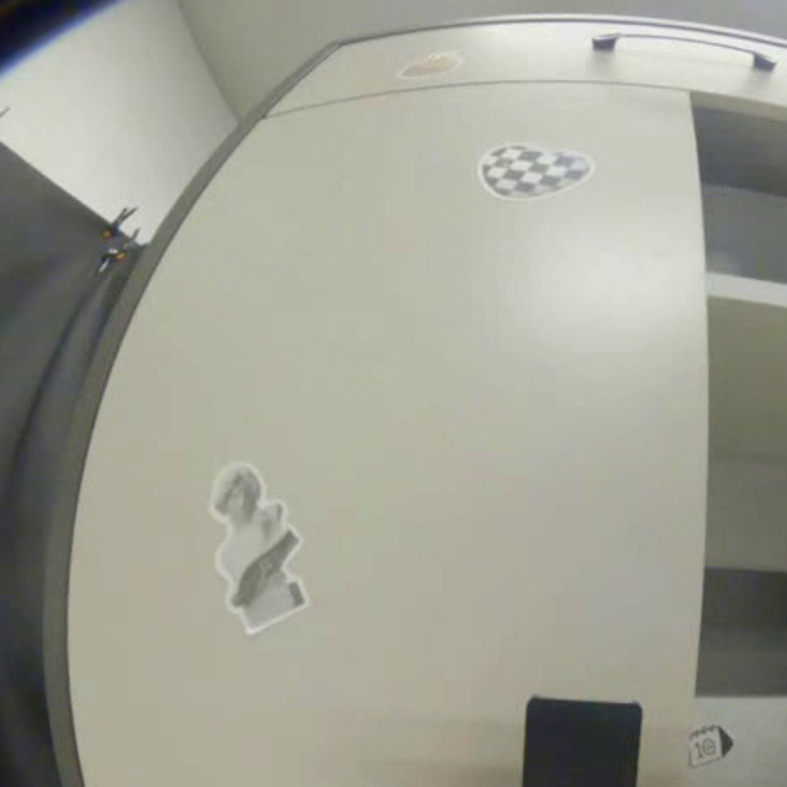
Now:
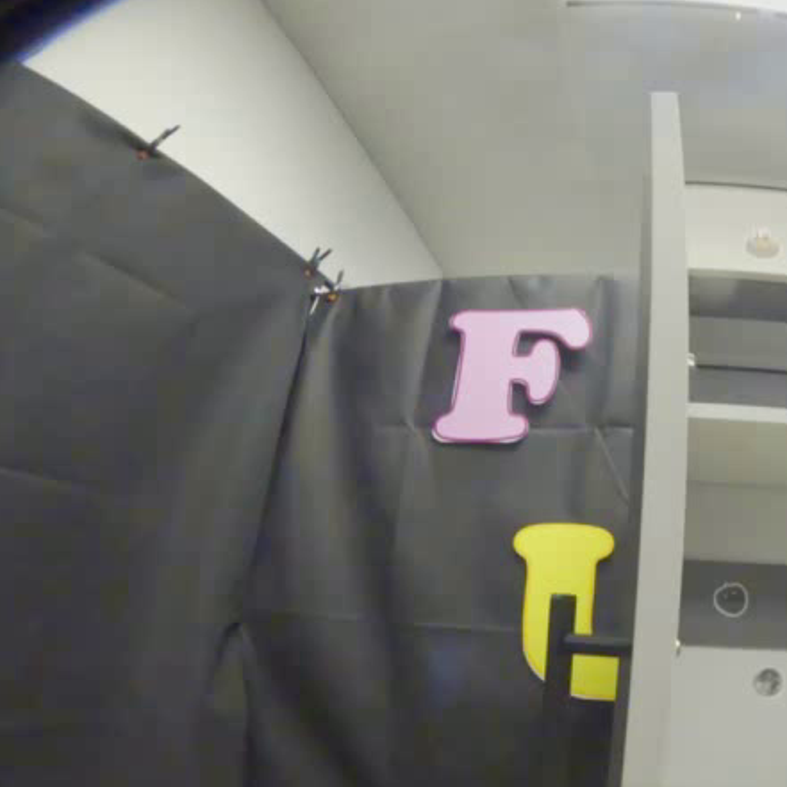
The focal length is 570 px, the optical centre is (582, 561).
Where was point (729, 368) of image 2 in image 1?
hidden
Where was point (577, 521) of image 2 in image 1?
hidden
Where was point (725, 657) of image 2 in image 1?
hidden
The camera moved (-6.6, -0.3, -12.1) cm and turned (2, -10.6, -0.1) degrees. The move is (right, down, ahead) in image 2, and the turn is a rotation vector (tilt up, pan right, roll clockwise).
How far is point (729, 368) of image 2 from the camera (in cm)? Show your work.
Same point in image 1: hidden, so can't triangulate
Depth ≈ 71.3 cm
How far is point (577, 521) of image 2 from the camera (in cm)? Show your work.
Same point in image 1: hidden, so can't triangulate
Depth ≈ 92.7 cm
